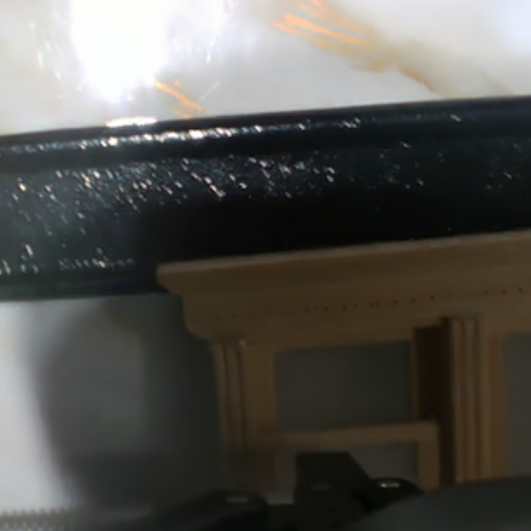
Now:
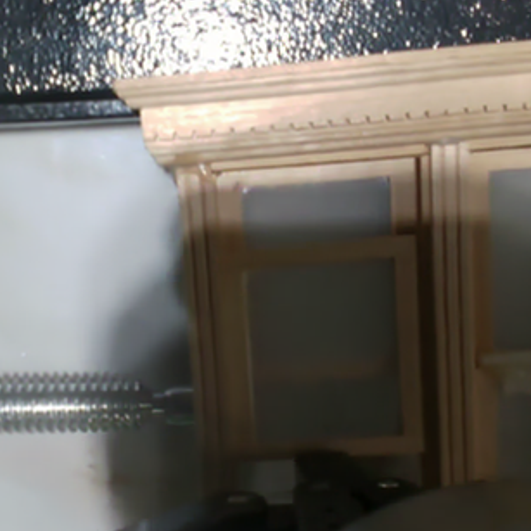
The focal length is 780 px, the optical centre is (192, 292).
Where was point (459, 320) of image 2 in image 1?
[477, 472]
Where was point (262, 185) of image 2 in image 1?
[292, 348]
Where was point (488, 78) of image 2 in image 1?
[505, 264]
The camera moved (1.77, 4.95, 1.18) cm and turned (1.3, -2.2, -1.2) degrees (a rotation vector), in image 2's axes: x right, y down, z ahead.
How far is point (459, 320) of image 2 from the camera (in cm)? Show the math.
Same point in image 1: (477, 472)
Lens distortion: small
Corrected for the turn = (477, 472) rotated by (-1.3, 2.2, 1.2) degrees = (509, 500)
Shift in y = 500 - 320 = 180 px
Pixels from centre = 500 - 292 = 208 px
Depth = (focal length * move down - pixels from centre * move ahead) / shift = (780 * 4.95 - 208 * 1.18) / 180 = (3861 - 245.44) / 180 = 3615.56 / 180 = 20.1 cm
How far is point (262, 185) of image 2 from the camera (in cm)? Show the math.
Same point in image 1: (292, 348)
Lens distortion: small
Corrected for the turn = (292, 348) rotated by (-1.3, 2.2, 1.2) degrees = (321, 369)
Shift in y = 369 - 185 = 184 px
Pixels from centre = 369 - 292 = 77 px
Depth = (focal length * move down - pixels from centre * move ahead) / shift = (780 * 4.95 - 77 * 1.18) / 184 = (3861 - 90.86) / 184 = 3770.14 / 184 = 20.5 cm
